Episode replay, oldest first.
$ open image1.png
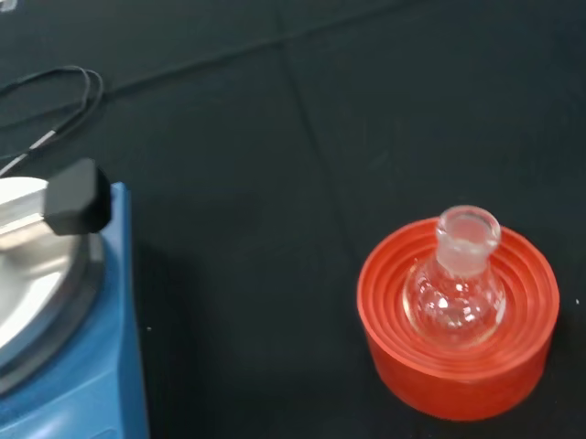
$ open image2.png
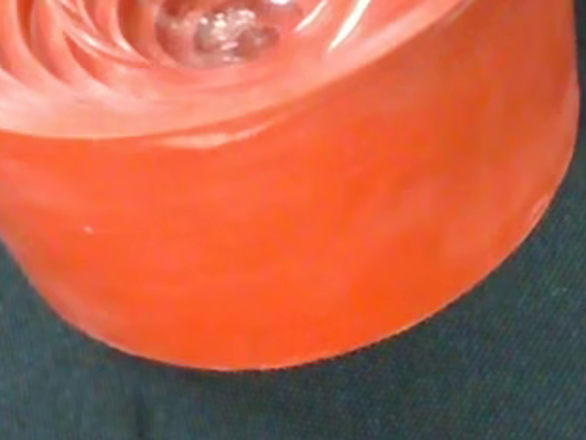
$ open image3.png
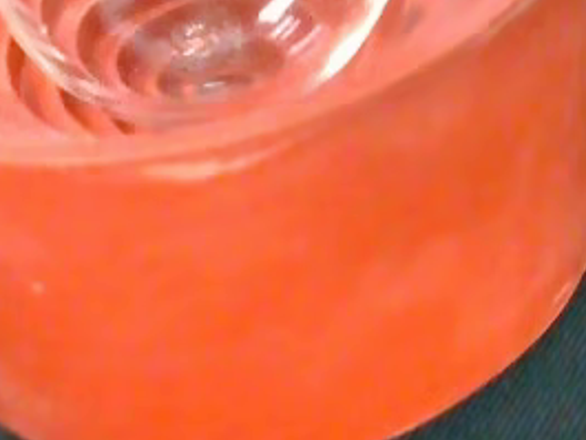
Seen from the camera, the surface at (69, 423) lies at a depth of 15 centimetres.
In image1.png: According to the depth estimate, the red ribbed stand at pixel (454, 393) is 26 centimetres from the camera.
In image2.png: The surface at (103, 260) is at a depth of 14 centimetres.
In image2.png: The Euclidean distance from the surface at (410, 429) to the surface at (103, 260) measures 4 centimetres.
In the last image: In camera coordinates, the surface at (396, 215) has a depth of 13 centimetres.
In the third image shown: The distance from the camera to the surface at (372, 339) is 14 centimetres.
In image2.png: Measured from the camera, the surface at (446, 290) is 16 centimetres away.
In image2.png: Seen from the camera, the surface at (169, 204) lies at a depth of 13 centimetres.
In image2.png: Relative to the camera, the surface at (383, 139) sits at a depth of 13 centimetres.
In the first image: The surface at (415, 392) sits 28 centimetres from the camera.
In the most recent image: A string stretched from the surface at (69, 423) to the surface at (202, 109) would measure 4 centimetres.
